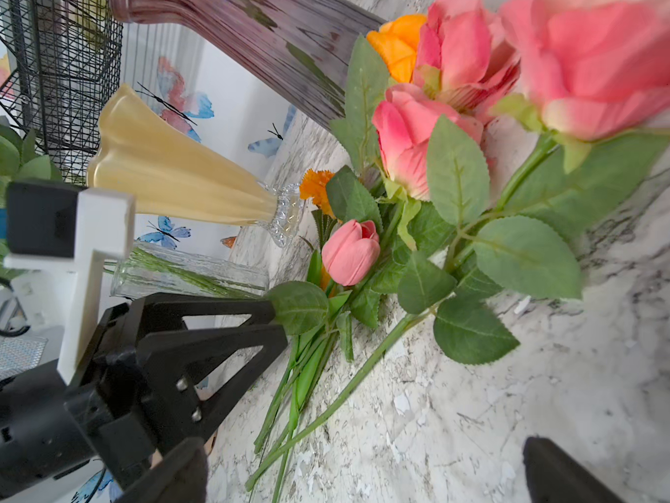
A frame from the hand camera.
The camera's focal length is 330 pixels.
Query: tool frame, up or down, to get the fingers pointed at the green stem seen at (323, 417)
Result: To aim directly at the green stem seen at (323, 417), the end effector must shift, in its own frame, down.
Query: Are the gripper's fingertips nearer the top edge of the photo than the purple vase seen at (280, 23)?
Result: No.
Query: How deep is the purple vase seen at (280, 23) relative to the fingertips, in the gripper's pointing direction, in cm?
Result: Ignoring sideways offset, the purple vase seen at (280, 23) is ahead of the fingertips along the gripper's pointing direction by 24.4 centimeters.
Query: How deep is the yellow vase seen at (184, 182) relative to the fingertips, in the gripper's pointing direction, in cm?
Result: Ignoring sideways offset, the yellow vase seen at (184, 182) is ahead of the fingertips along the gripper's pointing direction by 31.4 centimeters.
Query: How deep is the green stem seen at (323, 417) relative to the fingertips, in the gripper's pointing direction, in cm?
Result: Ignoring sideways offset, the green stem seen at (323, 417) is ahead of the fingertips along the gripper's pointing direction by 15.1 centimeters.
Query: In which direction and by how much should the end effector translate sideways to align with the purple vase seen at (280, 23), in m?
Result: Relative to the jaws, the side-to-side position of the purple vase seen at (280, 23) is 0.062 meters to the left.
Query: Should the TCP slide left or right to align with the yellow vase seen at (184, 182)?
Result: Aligning the TCP with the yellow vase seen at (184, 182) requires a shift to the left.
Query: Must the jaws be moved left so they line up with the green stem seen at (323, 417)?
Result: yes
